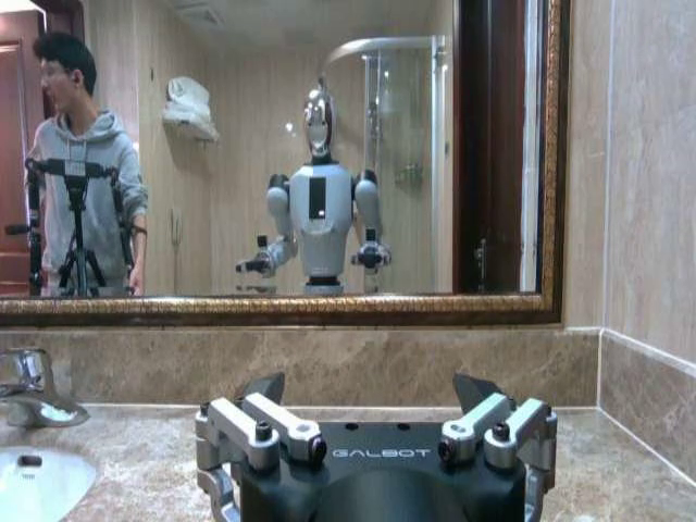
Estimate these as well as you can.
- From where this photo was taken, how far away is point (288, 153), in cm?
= 315.9
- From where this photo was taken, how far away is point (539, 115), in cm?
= 69.4
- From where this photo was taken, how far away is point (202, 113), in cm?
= 264.0
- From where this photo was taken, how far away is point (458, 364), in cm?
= 73.0
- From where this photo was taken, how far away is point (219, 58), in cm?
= 311.7
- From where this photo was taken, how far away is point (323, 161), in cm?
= 158.8
